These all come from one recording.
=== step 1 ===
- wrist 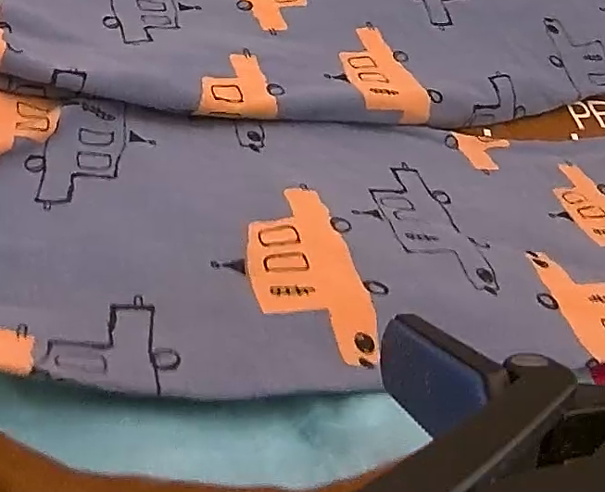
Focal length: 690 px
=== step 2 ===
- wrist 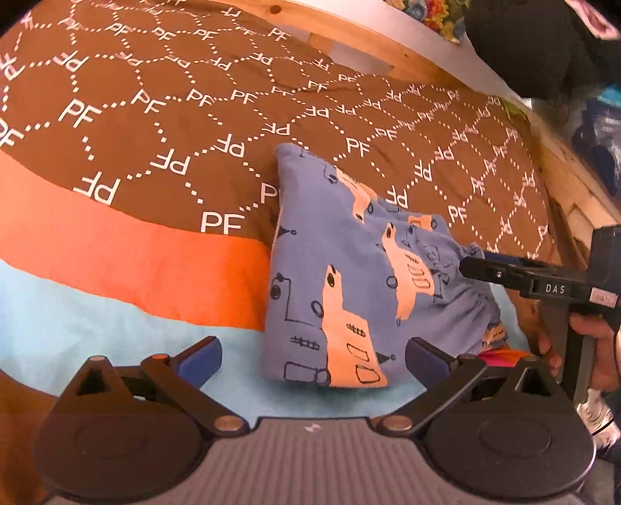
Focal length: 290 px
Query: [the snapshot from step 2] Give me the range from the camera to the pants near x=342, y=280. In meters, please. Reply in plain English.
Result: The camera sees the pants near x=342, y=280 at a depth of 0.18 m.
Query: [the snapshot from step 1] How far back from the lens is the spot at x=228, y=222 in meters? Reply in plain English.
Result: The range from the camera to the spot at x=228, y=222 is 0.28 m.
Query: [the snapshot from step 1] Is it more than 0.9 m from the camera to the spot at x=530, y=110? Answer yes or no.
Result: no
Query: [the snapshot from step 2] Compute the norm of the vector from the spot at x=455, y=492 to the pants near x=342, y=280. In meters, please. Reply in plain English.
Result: The real-world distance between the spot at x=455, y=492 and the pants near x=342, y=280 is approximately 0.15 m.
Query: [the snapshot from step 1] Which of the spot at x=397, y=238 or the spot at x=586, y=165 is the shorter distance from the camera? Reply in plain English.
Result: The spot at x=397, y=238 and the spot at x=586, y=165 differ in depth, and the closer of them is the spot at x=397, y=238.
